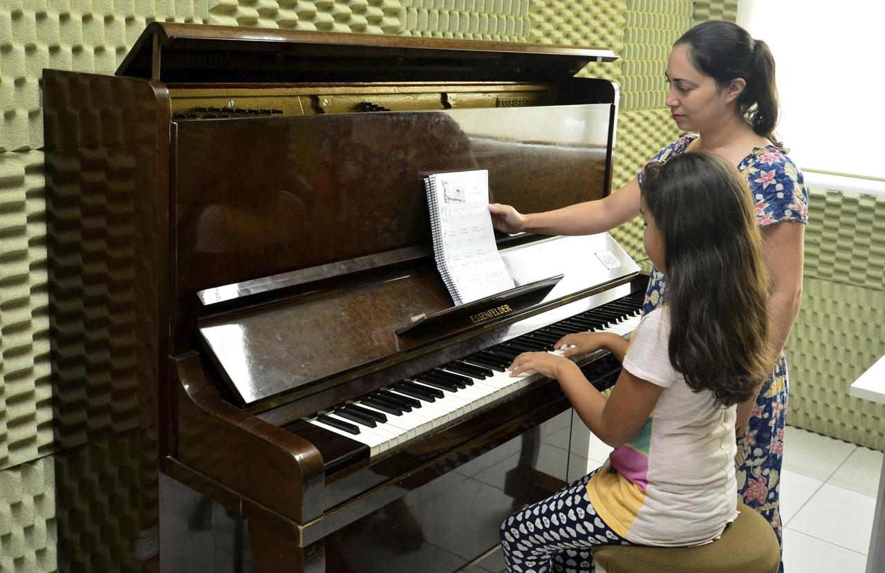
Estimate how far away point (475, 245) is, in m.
2.451
